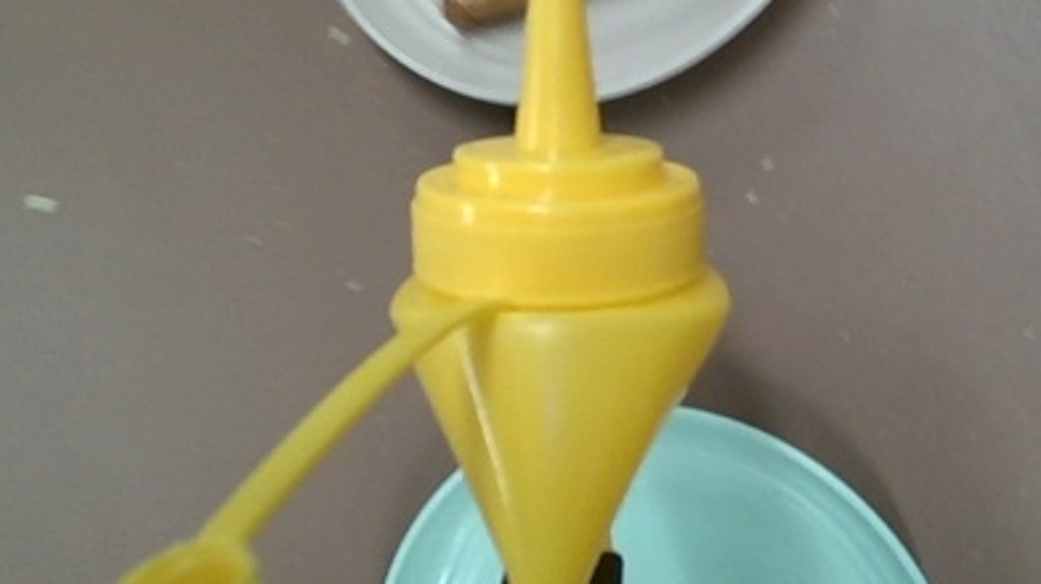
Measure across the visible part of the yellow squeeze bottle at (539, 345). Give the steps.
Real size ≈ 4.1 cm
Edge pixels: (424, 384), (724, 285)
Size in pixels = √((724 - 424)² + (384 - 285)²) = 316 px
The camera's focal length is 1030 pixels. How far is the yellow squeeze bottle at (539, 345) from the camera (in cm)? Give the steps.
Distance from the camera = focal length × real size / size in pixels = 1030 × 4.1 / 316 = 13.4 cm
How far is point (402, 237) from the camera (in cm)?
38.0
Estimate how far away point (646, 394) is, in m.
0.128
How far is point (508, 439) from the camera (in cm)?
12.6
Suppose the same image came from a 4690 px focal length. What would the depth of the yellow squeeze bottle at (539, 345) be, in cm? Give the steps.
Distance from the camera = focal length × real size / size in pixels = 4690 × 4.1 / 316 = 60.9 cm
